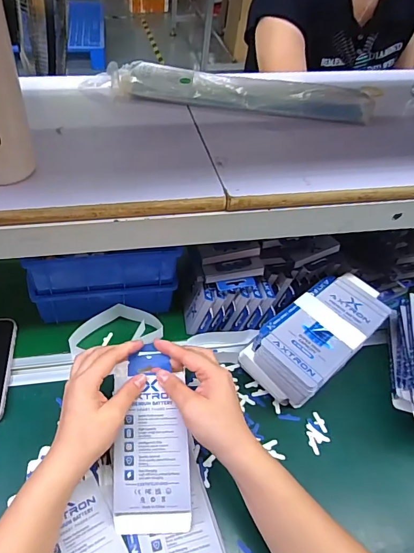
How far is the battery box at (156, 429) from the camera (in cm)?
42.3
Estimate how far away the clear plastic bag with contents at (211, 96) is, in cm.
52.1
